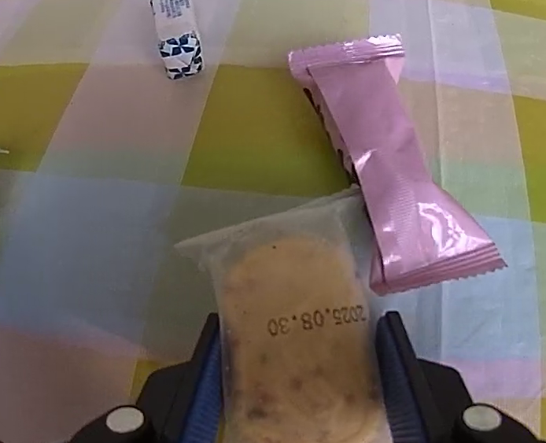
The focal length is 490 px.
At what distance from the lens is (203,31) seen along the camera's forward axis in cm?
19.4

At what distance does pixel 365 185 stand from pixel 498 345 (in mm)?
60

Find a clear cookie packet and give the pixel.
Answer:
[296,370]

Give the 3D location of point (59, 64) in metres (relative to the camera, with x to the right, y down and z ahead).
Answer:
(-0.095, -0.068, 0.192)

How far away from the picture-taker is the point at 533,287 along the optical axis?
131mm

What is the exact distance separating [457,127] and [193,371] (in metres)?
0.123

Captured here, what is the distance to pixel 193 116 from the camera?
6.71 inches

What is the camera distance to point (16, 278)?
5.68 inches

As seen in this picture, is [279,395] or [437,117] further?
[437,117]

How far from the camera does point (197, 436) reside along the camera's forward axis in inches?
3.30

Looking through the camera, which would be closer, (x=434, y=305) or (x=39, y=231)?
(x=434, y=305)

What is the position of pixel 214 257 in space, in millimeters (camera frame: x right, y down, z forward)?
(-15, 9, 125)

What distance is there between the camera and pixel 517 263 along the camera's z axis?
5.33 inches

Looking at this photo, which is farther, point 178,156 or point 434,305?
point 178,156

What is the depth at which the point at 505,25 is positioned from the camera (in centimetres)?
18.7

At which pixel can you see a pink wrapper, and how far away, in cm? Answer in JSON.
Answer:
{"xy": [387, 157], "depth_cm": 13.1}

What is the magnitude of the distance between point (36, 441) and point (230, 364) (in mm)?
68

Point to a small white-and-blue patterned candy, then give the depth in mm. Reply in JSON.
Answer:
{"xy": [176, 35], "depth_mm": 163}

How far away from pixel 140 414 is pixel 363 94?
0.355 feet

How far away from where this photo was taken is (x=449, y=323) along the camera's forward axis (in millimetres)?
129
